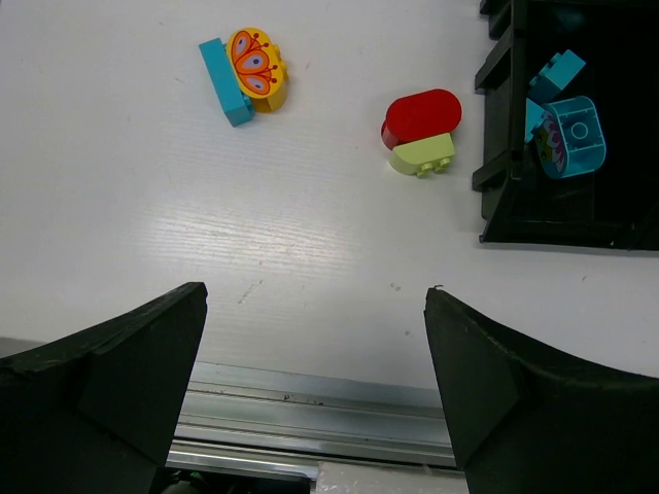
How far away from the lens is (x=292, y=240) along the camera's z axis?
1.148 ft

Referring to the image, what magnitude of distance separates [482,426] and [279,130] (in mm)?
313

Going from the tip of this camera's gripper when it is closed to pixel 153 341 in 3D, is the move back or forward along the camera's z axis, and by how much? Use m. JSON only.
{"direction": "back", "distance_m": 0.042}

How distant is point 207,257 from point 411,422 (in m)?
0.226

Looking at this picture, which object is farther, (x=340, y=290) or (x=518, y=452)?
(x=340, y=290)

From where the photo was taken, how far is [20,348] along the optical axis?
34.6 centimetres

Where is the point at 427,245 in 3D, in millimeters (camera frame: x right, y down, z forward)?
(85, -5, 349)

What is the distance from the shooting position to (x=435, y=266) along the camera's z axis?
34.8 cm

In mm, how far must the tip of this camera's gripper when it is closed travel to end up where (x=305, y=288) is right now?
199

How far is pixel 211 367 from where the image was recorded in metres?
0.345

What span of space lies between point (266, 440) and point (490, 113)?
13.28 inches

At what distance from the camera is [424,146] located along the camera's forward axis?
0.324 metres

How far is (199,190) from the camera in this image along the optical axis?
353 mm

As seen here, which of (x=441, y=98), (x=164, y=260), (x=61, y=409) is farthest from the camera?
(x=164, y=260)

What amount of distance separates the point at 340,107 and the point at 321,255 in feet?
0.437

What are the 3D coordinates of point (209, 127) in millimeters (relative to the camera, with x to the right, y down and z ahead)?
(-106, -110, 358)

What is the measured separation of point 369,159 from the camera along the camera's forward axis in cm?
35.5

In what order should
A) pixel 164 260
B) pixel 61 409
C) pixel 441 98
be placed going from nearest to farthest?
pixel 61 409, pixel 441 98, pixel 164 260

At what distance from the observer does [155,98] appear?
14.16 inches

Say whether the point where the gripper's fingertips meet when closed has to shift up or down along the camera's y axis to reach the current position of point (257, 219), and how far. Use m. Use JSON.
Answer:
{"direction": "up", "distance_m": 0.044}

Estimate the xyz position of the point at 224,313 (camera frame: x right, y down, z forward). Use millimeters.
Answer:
(-89, 53, 345)

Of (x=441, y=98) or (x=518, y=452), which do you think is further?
(x=441, y=98)

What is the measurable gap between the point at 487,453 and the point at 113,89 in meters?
0.403

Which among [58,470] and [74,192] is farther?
[74,192]

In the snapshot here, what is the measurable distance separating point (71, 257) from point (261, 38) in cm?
24.8

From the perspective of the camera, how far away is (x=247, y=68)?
1.081 feet

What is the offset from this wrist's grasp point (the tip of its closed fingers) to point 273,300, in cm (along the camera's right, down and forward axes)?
(-4.2, 2.5, 19.7)
